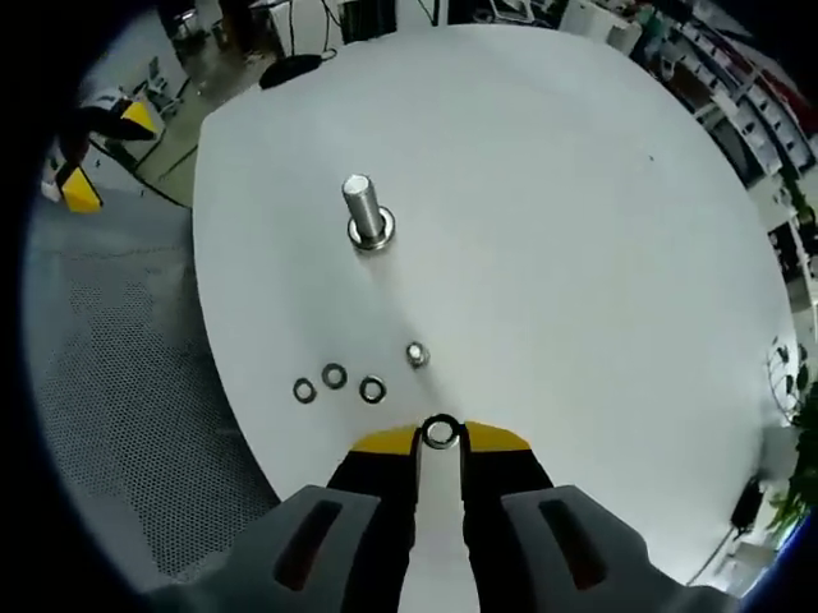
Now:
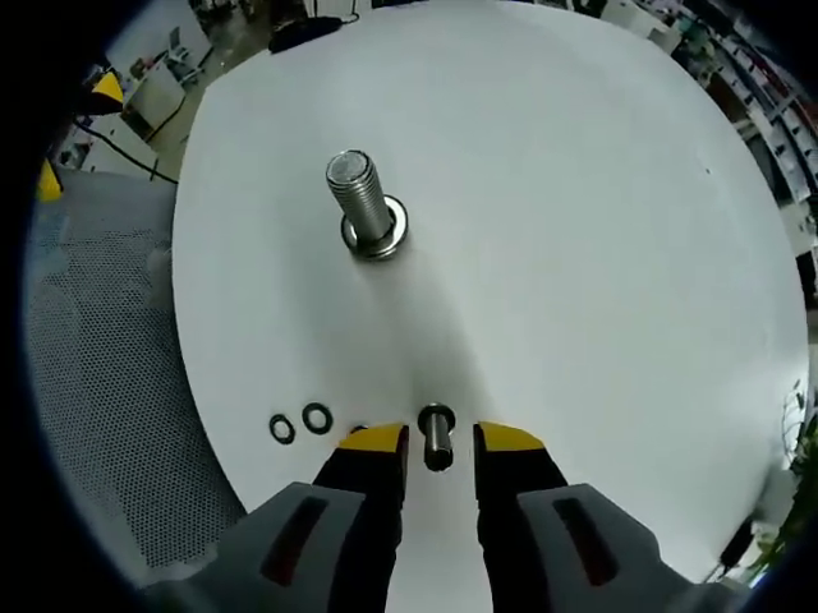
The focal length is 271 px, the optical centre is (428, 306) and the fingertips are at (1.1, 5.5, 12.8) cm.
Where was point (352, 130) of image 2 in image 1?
[343, 152]
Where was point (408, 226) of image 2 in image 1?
[395, 227]
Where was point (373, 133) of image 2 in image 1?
[361, 153]
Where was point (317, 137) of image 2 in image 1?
[315, 159]
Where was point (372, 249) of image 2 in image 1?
[369, 244]
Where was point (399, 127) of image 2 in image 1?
[381, 150]
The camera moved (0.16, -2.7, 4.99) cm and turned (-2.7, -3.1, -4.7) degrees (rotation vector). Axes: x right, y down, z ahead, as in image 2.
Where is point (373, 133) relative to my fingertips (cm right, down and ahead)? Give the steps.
Match in image 1: (361, 153)
Lens distortion: noticeable, but triangulation still works here
Without the rotation = (361, 153) rotated by (2.7, 3.1, 4.7) degrees = (388, 133)
Parallax in x = 388 - 373 = 15 px
Pixels from centre = 388 - 428 = -40 px
Depth = (focal length * move right - pixels from centre * move ahead) / parallax = (271 * 0.16 - (-40) * 4.99) / 15 = (43.36 - (-199.6)) / 15 = 242.96 / 15 = 16.2 cm
Right of the camera ~ -3.9 cm
Down from the camera ~ -12.4 cm
From the fingertips = (right, down, depth) - fingertips = (-3.9, -12.4, 16.2) - (1.1, 5.5, 12.8) = (-5.0, -17.9, 3.4) cm
Is that point where the fingertips would close? no
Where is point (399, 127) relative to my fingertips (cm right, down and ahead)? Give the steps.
Match in image 1: (381, 150)
Lens distortion: too large to triangulate
Depth ~ 16.9 cm
Right of the camera ~ -2.2 cm
Down from the camera ~ -13.4 cm
From the fingertips = (right, down, depth) - fingertips = (-2.2, -13.4, 16.9) - (1.1, 5.5, 12.8) = (-3.3, -18.9, 4.1) cm
Is that point where the fingertips would close? no
